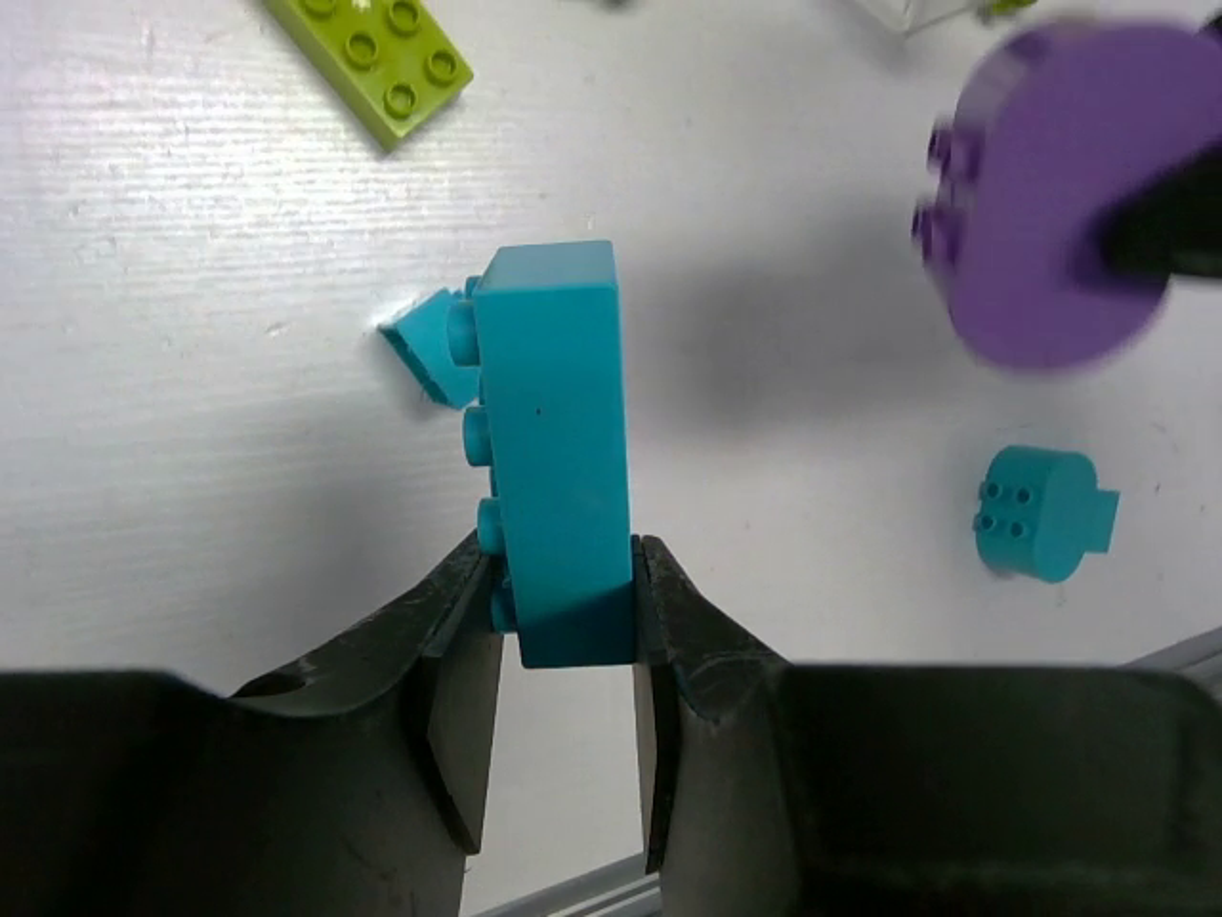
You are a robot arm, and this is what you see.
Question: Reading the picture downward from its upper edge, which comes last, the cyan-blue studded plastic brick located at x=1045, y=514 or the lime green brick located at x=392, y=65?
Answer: the cyan-blue studded plastic brick

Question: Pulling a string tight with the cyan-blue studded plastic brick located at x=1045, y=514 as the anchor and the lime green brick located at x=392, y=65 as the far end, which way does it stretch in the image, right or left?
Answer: left

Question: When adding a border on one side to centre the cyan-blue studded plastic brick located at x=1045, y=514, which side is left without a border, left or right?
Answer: left

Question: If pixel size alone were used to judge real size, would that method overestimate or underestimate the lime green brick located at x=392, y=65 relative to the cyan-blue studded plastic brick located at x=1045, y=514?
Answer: overestimate

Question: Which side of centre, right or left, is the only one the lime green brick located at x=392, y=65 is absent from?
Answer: right

